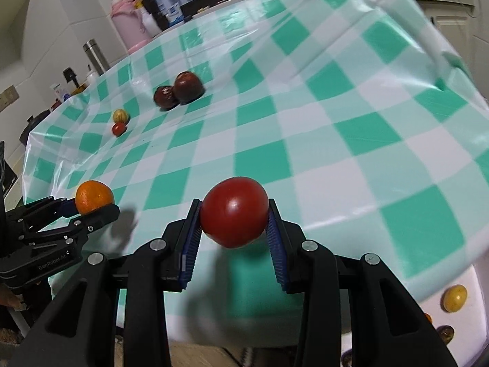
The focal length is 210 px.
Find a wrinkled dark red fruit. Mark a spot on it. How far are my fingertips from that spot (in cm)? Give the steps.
Where the fingertips would meet: pixel (234, 212), depth ~ 12.9 cm
Wrinkled dark red fruit: pixel (189, 87), depth ~ 41.9 cm
Ahead = object depth - fingertip depth = 41.9 - 12.9 = 29.0 cm
Right of the fingertips ~ -9.2 cm
Down from the fingertips ~ -17.4 cm
Total distance = sqrt(ahead**2 + right**2 + down**2) = sqrt(29.0**2 + (-9.2)**2 + (-17.4)**2) = 35.0 cm
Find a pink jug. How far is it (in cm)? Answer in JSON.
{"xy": [126, 16], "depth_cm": 71.4}
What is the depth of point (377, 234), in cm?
10.6
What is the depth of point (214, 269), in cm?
13.8
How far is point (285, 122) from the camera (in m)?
0.24
